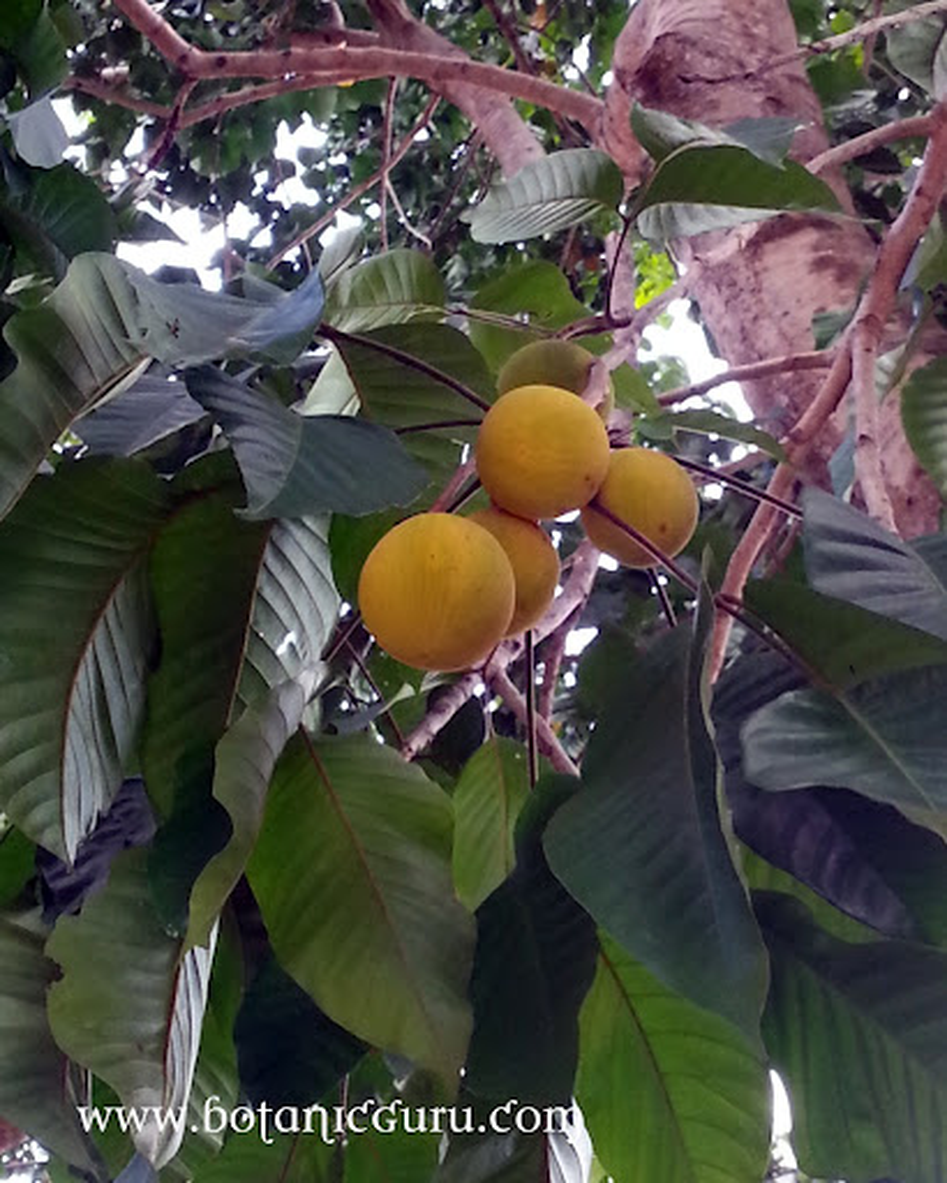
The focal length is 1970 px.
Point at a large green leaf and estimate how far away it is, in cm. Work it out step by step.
Position in the image: (661, 839)
Edges: (624, 668), (749, 1038)
Apparent span = √((749 - 624)² + (1038 - 668)²) = 391 px
Actual span ≈ 17.0 cm
Distance from the camera = focal length × actual span / apparent span = 1970 × 17.0 / 391 = 85.7 cm
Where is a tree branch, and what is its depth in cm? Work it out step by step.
Position in the image: (751, 373)
Edges: (659, 398), (832, 354)
Apparent span = √((832 - 659)² + (398 - 354)²) = 179 px
Actual span ≈ 11.9 cm
Distance from the camera = focal length × actual span / apparent span = 1970 × 11.9 / 179 = 131.0 cm
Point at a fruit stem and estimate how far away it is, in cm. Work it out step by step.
Position in the image: (719, 599)
Edges: (590, 502), (823, 682)
Apparent span = √((823 - 590)² + (682 - 502)²) = 294 px
Actual span ≈ 15.2 cm
Distance from the camera = focal length × actual span / apparent span = 1970 × 15.2 / 294 = 101.9 cm
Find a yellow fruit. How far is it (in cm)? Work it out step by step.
Position in the image: (437, 592)
Edges: (416, 516), (460, 668)
Apparent span = √((460 - 416)² + (668 - 516)²) = 158 px
Actual span ≈ 7.6 cm
Distance from the camera = focal length × actual span / apparent span = 1970 × 7.6 / 158 = 94.8 cm
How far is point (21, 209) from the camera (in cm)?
113.8
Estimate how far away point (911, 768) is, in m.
0.862
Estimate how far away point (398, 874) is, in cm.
99.7
